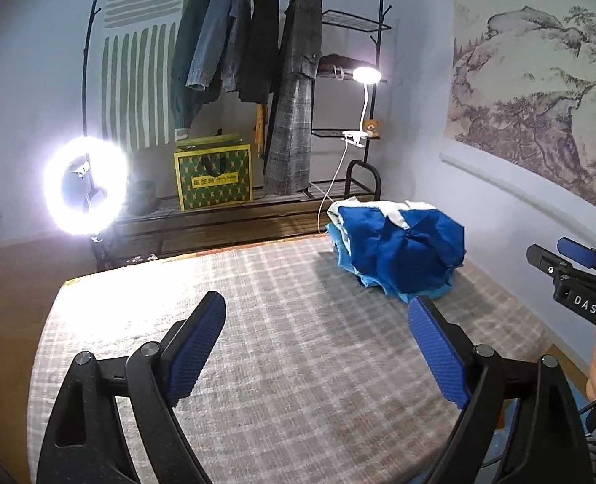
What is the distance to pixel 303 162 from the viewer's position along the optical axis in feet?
3.517

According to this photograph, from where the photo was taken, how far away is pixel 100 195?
581 millimetres

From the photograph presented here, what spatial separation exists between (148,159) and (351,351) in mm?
1168

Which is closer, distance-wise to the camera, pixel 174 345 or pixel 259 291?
pixel 174 345

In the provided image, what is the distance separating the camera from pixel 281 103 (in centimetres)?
85.9

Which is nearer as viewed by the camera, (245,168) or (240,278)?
(240,278)

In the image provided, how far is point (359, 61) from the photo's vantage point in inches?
36.95

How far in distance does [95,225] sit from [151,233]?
0.720 meters

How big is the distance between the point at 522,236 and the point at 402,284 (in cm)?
82.6

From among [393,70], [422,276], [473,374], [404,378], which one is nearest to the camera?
[473,374]

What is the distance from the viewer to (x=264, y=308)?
51.6cm

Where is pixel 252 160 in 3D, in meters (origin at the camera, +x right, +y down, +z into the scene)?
(-0.213, -0.370, 1.142)

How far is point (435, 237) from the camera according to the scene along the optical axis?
0.560 metres

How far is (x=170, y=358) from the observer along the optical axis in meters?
0.073

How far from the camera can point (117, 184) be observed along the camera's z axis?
2.044 ft

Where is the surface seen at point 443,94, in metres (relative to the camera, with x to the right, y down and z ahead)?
(0.767, -0.782, 1.067)

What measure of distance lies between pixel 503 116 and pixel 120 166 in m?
1.457

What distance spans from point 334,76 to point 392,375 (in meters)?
1.100

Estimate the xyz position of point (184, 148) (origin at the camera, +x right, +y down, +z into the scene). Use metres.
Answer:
(-0.511, -0.409, 1.028)

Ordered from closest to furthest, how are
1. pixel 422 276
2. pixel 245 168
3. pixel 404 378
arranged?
pixel 404 378 < pixel 422 276 < pixel 245 168

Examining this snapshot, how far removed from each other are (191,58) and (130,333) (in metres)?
0.805

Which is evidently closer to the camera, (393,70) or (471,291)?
(471,291)

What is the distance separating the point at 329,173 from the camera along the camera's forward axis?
67.71 inches
